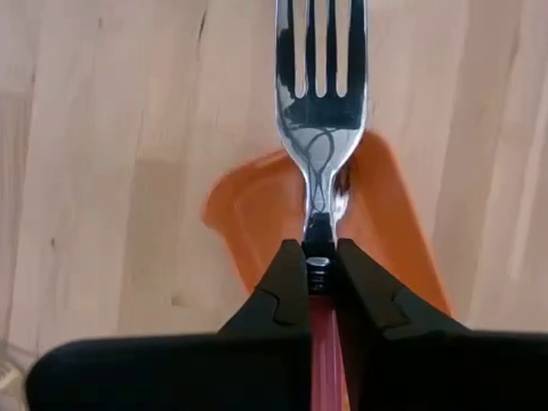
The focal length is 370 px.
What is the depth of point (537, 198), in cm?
35.7
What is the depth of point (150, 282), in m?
0.340
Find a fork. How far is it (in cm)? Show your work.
Position in the image: (320, 120)
Endpoints: (279, 133), (362, 133)
Apparent size = 362 - 279 = 83 px
Real size ≈ 2.4 cm
Depth = focal length * real size / apparent size = 370 * 2.4 / 83 = 10.7 cm
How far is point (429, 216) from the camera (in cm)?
35.2
